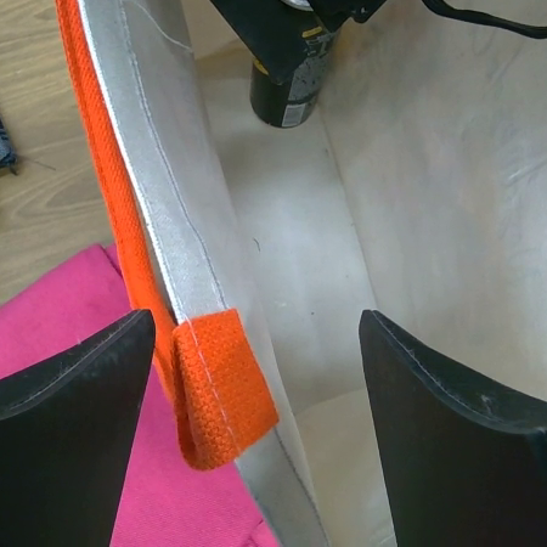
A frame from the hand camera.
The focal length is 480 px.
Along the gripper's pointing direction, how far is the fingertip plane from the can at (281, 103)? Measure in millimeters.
Still 252 millimeters.
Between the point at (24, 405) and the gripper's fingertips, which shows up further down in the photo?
In the photo, the point at (24, 405) appears further down.
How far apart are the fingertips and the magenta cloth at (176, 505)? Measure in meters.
Around 0.234 meters to the magenta cloth at (176, 505).
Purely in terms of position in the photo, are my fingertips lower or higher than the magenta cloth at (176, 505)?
In the photo, the fingertips appear higher than the magenta cloth at (176, 505).
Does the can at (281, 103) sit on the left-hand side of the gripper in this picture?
nope
